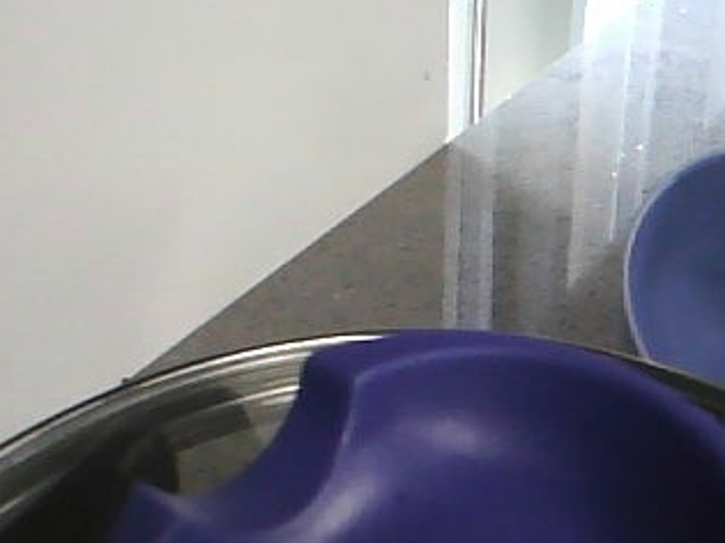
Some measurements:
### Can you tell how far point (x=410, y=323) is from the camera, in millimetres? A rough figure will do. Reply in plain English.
It's roughly 645 millimeters from the lens.

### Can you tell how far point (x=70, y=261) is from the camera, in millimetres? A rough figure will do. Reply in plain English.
It's roughly 541 millimeters from the lens.

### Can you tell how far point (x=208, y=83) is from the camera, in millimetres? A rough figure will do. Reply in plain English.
It's roughly 589 millimeters from the lens.

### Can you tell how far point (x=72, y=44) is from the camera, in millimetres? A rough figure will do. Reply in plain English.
It's roughly 501 millimeters from the lens.

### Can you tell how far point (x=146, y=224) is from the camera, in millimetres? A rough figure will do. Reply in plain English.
It's roughly 579 millimeters from the lens.

